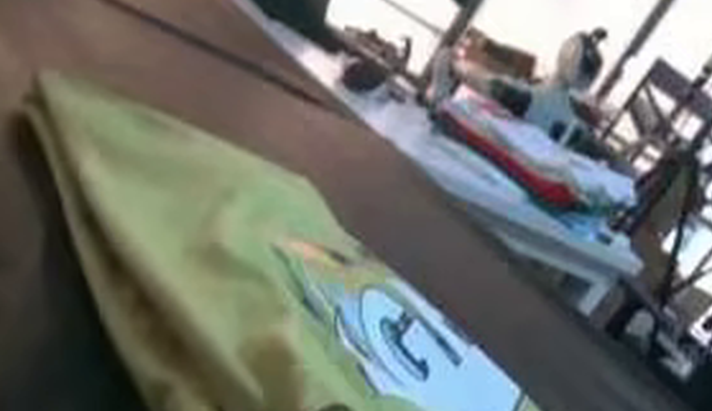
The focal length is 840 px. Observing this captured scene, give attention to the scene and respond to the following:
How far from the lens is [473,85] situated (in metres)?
3.199

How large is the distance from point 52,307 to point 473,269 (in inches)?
17.65

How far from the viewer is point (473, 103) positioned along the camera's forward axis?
1.375m

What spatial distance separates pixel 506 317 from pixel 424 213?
0.177 metres

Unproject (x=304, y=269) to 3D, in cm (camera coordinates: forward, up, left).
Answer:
(34.6, -2.6, 2.2)

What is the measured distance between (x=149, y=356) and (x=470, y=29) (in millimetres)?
4623

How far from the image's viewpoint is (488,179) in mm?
1185

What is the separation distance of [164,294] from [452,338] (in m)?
0.150

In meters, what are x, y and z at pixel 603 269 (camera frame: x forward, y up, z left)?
(1.334, -0.099, -0.376)

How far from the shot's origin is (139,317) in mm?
275

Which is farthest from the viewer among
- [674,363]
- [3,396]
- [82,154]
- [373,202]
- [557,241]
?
[674,363]

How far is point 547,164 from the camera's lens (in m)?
1.261

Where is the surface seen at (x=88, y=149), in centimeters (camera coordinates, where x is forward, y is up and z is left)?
(35.3, 2.4, 11.5)

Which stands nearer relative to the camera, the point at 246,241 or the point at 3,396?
the point at 3,396

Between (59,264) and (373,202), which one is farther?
(373,202)

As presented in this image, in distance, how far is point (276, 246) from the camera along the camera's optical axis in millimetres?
352

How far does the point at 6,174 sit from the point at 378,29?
4.207 meters

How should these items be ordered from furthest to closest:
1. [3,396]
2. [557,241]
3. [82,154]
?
[557,241]
[82,154]
[3,396]

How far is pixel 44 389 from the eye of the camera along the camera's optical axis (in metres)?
0.235

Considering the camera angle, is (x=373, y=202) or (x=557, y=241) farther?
(x=557, y=241)

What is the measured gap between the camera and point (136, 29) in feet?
2.561

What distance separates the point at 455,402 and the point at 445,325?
48 mm

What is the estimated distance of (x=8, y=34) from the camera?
0.547 metres
